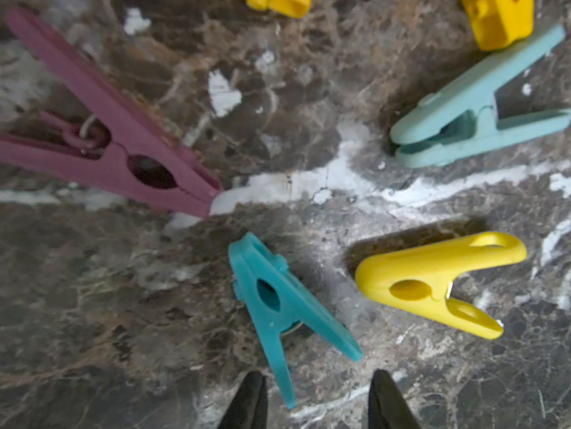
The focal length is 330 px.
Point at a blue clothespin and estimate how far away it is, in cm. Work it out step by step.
Pixel: (454, 128)
Endpoints: (472, 67), (496, 148)
Size in the image = sqrt((496 - 472)^2 + (148 - 67)^2) = 84 px
Physical size ≈ 2.4 cm
Distance = focal length * physical size / size in the image = 330 * 2.4 / 84 = 9.4 cm
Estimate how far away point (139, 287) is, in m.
0.096
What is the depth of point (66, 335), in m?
0.094
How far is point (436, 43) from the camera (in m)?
0.101
